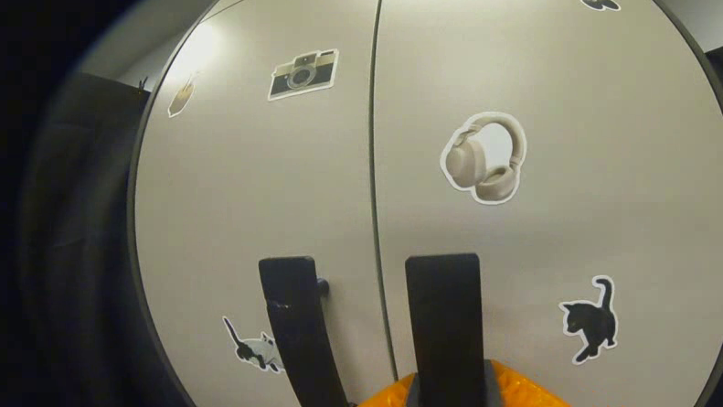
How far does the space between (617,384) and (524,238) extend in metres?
0.143

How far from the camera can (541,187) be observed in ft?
0.445

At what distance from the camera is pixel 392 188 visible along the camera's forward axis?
16.2cm

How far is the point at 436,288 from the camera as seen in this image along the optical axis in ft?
0.365

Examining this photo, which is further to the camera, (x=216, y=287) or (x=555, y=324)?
(x=216, y=287)

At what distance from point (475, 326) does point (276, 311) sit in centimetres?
9.4

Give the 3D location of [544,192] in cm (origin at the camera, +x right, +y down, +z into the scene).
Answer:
(9.6, -1.0, 13.5)

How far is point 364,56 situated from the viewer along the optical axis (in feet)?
0.588

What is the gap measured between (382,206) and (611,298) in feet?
0.487

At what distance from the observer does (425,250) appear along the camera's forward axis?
151 mm

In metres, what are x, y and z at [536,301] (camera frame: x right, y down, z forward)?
(0.093, 0.060, 0.130)

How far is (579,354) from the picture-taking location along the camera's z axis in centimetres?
11.5

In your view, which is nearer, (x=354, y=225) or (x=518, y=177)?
(x=518, y=177)

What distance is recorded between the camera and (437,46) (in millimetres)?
164

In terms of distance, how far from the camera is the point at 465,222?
147mm

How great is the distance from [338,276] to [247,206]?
85mm

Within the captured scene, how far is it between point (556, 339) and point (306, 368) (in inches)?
5.58

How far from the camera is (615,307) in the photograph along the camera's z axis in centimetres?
11.3

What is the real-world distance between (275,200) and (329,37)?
0.141m

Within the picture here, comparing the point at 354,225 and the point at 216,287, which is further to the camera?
the point at 216,287

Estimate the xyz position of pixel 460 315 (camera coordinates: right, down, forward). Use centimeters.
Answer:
(3.9, 5.2, 10.8)
